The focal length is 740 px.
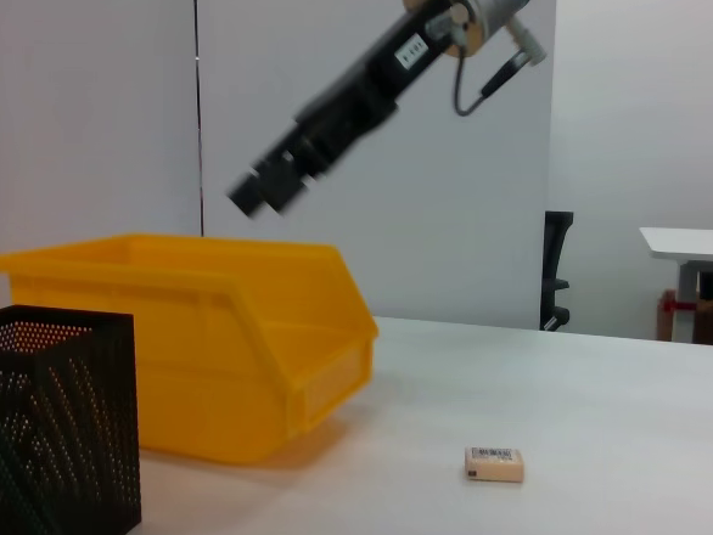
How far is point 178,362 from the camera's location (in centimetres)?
44.3

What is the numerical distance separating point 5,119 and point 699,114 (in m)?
2.405

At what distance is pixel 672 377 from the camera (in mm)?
639

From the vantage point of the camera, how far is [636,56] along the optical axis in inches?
98.73

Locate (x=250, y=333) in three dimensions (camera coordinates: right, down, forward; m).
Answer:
(-0.060, 0.037, 0.413)

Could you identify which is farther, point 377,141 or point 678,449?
point 377,141

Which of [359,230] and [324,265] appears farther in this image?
[359,230]

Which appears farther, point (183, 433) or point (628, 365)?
point (628, 365)

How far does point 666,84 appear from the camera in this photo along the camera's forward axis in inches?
98.78

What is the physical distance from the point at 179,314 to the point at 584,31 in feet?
7.906

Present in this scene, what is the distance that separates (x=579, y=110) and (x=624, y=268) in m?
0.575

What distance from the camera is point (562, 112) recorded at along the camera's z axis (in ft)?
8.505

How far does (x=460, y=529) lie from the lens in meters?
0.384

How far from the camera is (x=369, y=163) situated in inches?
33.36

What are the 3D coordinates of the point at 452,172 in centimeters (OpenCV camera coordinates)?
(10.6, -10.6, 82.8)

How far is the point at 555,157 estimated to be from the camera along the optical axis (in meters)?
2.626

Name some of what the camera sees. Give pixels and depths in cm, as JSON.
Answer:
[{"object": "pen holder", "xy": [41, 439], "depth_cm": 31.6}, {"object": "trash can", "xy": [200, 331], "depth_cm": 43.0}, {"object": "eraser", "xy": [495, 463], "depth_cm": 43.4}]

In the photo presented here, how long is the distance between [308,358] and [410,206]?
1.143 feet
